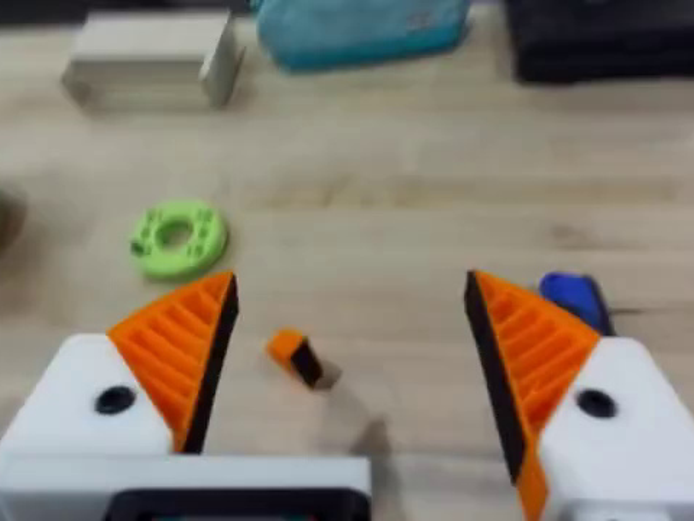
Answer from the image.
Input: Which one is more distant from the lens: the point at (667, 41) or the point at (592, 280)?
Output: That would be the point at (667, 41).
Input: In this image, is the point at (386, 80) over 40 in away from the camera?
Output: no
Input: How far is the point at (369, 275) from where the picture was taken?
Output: The camera is 18.5 in from the point at (369, 275).
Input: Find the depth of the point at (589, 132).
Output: 20.6 in, roughly.
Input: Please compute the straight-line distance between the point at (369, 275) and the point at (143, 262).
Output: ~8.1 in
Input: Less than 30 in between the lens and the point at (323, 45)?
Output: yes
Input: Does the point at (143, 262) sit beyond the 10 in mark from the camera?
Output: yes
